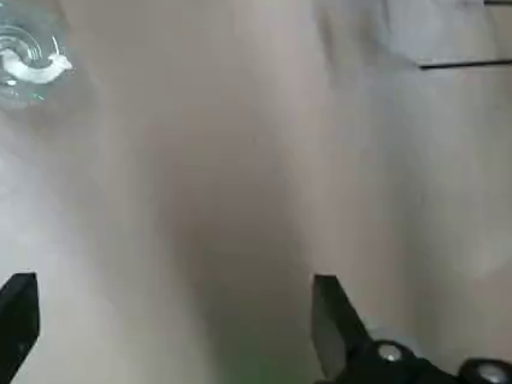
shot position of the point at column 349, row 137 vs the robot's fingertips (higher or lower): Higher.
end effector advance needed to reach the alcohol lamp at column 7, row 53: 22.7cm.
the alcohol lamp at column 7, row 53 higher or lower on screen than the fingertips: Higher.
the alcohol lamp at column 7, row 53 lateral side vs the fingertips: Left.
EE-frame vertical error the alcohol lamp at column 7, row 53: 8.4cm up.
